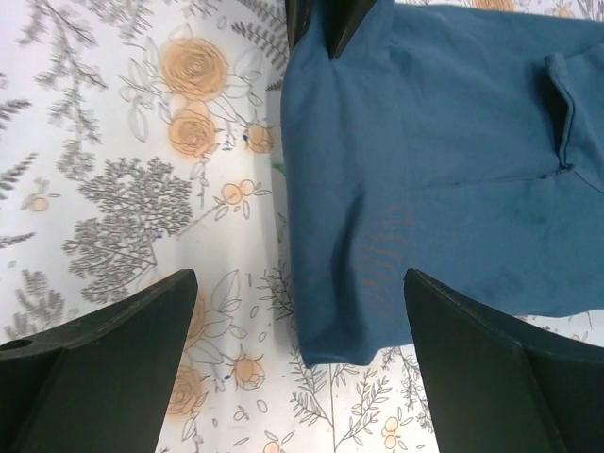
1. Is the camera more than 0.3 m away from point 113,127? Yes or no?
No.
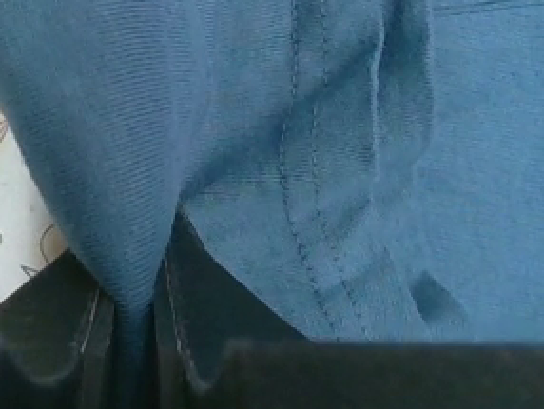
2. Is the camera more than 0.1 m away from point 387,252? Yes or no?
Yes.
